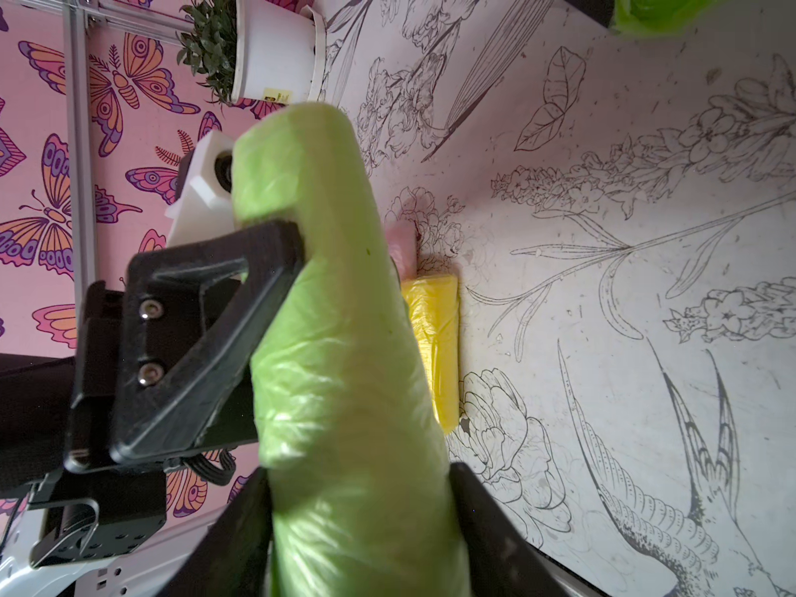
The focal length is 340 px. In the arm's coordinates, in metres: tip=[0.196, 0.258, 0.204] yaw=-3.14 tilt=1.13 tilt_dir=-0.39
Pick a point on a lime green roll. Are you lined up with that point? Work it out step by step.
Lime green roll: pixel (353, 454)
Where the gripper would land if it went straight down: (683, 375)
Offset right in the image ≈ 0.012 m (measured parallel to the ground, though from here the point appears left of the landing spot)
Offset up in the image ≈ 0.017 m (measured parallel to the ground, though from here the point appears below the landing spot)
Image right, in the arm's axes = (cos(yaw), sin(yaw)) = (cos(-3.14), sin(-3.14)) = (-1.000, -0.002)
Image up, in the arm's axes = (-sin(yaw), cos(yaw)) = (0.002, -1.000)
Move = offset right × image right + offset up × image up = 0.012 × (-1.000, -0.002) + 0.017 × (0.002, -1.000) = (-0.012, -0.017) m
Target = tip + move = (0.196, 0.258) + (-0.012, -0.017) = (0.184, 0.241) m
Distance to move = √((-0.012)² + (-0.017)²) = 0.021 m
Lined up (within 0.02 m)? 0.021 ≥ 0.02, so no
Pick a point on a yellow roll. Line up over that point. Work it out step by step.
Yellow roll: pixel (430, 293)
Where the gripper would land if it went straight down: (683, 375)
Offset right in the image ≈ -0.168 m
Offset up in the image ≈ 0.028 m
Image right, in the arm's axes = (cos(yaw), sin(yaw)) = (cos(-3.14), sin(-3.14)) = (-1.000, -0.002)
Image up, in the arm's axes = (-sin(yaw), cos(yaw)) = (0.002, -1.000)
Move = offset right × image right + offset up × image up = -0.168 × (-1.000, -0.002) + 0.028 × (0.002, -1.000) = (0.168, -0.028) m
Target = tip + move = (0.196, 0.258) + (0.168, -0.028) = (0.364, 0.230) m
Distance to move = √(0.168² + (-0.028)²) = 0.170 m
Already lined up (within 0.02 m)? 0.170 ≥ 0.02, so no
